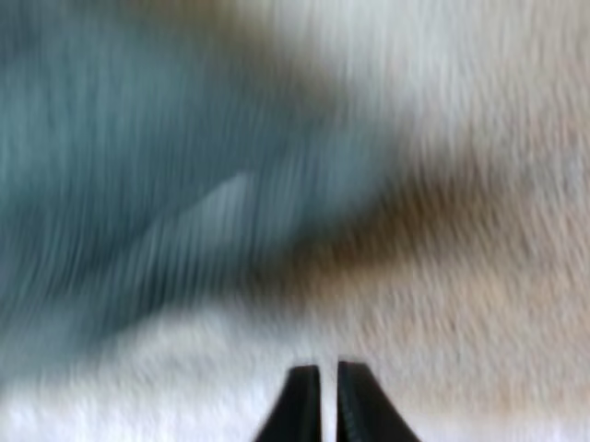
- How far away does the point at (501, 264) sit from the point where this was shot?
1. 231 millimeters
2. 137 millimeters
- 2
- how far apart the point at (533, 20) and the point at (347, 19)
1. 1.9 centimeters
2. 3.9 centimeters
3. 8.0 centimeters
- 2
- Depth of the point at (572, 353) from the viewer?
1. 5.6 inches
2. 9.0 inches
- 1
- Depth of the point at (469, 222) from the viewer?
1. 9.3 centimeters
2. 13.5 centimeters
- 2
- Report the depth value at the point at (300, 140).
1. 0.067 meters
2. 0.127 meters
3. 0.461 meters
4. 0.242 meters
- 2
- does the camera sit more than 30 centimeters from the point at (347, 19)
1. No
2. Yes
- 1
